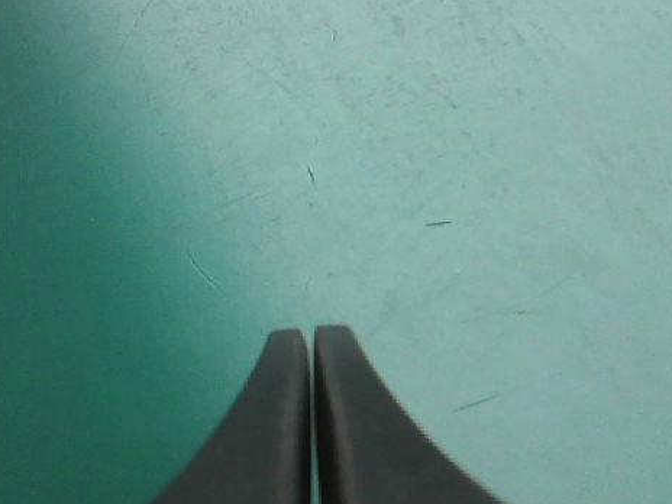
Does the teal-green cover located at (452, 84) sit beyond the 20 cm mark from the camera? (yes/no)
Yes.
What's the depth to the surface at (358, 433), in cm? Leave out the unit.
8.5
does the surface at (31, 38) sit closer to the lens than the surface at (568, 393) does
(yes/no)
No.
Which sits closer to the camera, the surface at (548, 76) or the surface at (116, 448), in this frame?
surface at (116, 448)
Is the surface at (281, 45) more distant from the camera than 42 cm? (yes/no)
No.
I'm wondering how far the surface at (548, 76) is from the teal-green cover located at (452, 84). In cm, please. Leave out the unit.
3.7
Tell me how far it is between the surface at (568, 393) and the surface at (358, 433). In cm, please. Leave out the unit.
16.6
